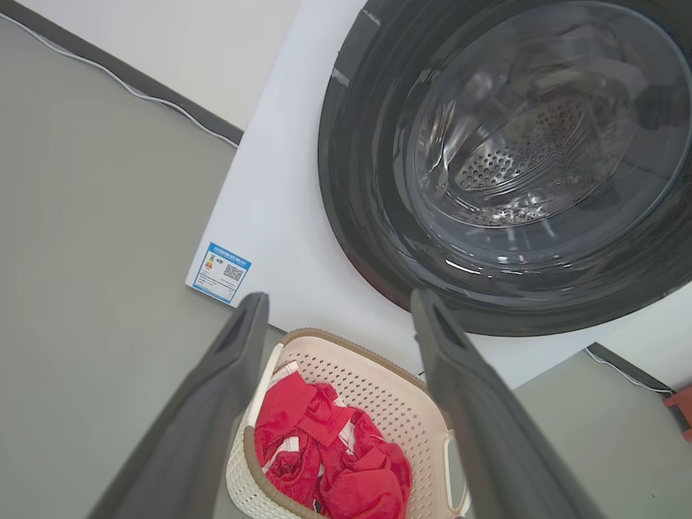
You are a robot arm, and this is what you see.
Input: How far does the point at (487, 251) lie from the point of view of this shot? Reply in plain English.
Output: 19.1 inches or so.
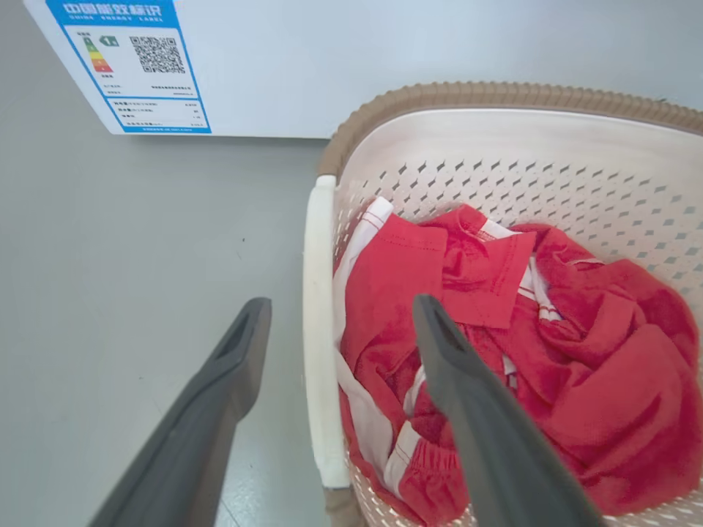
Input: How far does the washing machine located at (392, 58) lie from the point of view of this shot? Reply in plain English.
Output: 9.0 inches or so.
